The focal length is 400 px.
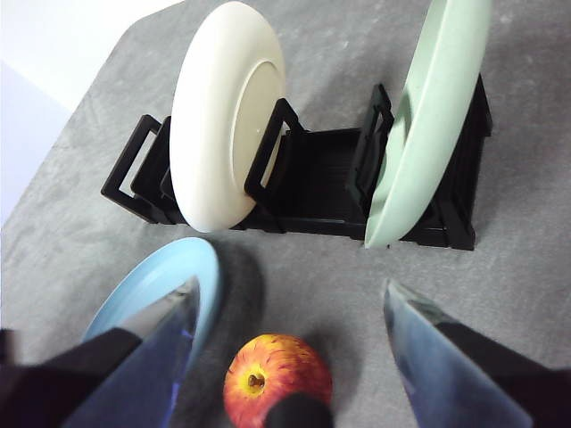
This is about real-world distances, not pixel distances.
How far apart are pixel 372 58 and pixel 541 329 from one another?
1.099ft

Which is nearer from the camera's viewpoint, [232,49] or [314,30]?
[232,49]

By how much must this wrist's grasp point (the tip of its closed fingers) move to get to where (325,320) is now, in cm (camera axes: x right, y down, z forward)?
(2.6, 6.1, 21.6)

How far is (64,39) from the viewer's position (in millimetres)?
875

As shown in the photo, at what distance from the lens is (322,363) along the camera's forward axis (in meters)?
0.30

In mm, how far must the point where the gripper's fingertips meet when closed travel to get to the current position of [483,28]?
162

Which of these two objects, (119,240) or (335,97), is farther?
(119,240)

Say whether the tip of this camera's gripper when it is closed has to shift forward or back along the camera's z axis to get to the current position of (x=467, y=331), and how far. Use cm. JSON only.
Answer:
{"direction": "back", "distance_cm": 2.6}

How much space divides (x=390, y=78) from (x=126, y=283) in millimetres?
366

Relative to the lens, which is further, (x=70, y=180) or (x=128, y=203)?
(x=70, y=180)

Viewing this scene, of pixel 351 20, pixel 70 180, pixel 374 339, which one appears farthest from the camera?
pixel 70 180

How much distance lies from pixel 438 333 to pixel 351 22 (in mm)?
507

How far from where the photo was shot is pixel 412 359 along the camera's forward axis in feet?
0.36

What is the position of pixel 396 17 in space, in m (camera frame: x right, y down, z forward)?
(0.123, -0.232, 0.479)

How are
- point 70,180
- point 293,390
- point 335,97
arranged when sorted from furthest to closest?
point 70,180
point 335,97
point 293,390

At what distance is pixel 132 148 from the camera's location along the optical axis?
497mm

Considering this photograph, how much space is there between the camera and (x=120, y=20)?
944 millimetres

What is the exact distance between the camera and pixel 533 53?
0.36m

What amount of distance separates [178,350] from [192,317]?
0.036 feet

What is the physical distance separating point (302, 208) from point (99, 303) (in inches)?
11.60

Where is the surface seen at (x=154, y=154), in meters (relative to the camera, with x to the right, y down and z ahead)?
(-0.161, -0.068, 0.472)

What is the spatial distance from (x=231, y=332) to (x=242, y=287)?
44mm

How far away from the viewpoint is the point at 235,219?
0.36 m

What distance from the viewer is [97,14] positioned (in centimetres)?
91.0

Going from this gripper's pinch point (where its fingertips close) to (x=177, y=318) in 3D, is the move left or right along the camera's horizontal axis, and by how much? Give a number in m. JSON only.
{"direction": "left", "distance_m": 0.032}

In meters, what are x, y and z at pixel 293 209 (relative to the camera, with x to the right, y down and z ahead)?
(0.000, -0.004, 0.411)

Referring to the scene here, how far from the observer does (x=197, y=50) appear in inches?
10.66
